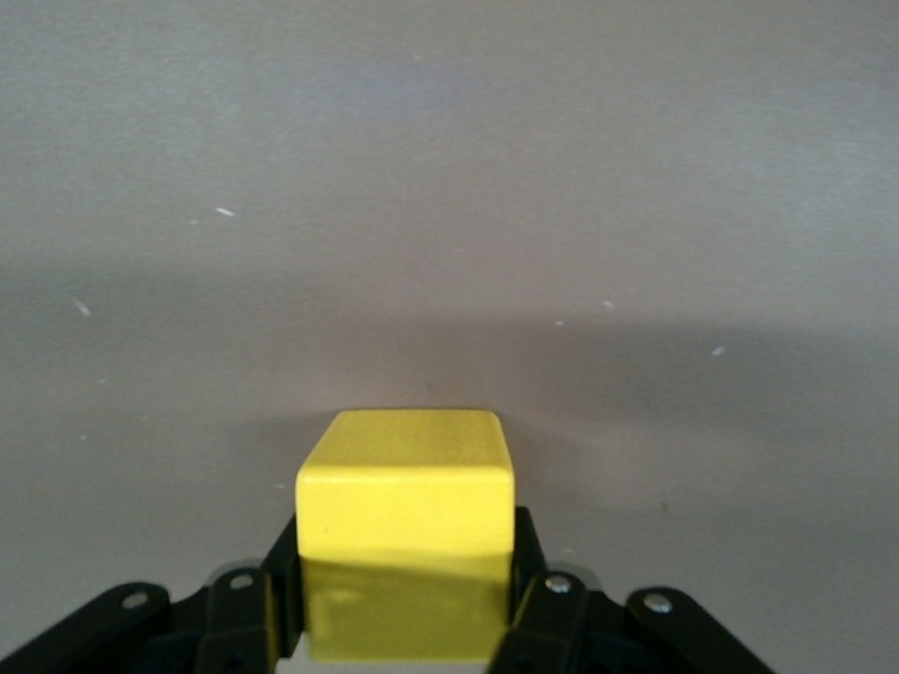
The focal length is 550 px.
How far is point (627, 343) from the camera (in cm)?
16.3
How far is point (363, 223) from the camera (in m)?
0.16
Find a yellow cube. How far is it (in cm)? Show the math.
Position in the image: (408, 490)
Edge pixels: (298, 535), (513, 535)
Size in the image = 513 − 298 = 215 px
Actual size ≈ 5.1 cm
Depth = focal length × actual size / size in the image = 550 × 5.1 / 215 = 13.0 cm
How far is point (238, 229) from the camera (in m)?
0.16
